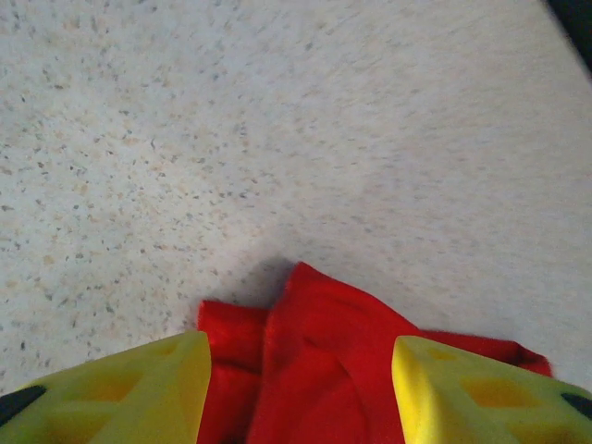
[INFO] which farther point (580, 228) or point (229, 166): Point (580, 228).
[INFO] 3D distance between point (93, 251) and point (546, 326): 40.3 centimetres.
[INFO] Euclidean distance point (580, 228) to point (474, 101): 20.8 centimetres.
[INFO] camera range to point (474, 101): 31.2 centimetres.
